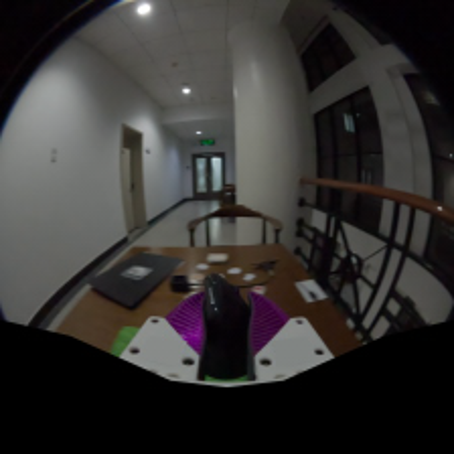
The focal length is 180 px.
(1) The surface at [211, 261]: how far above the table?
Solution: 0.0 inches
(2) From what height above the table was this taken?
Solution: 11.8 inches
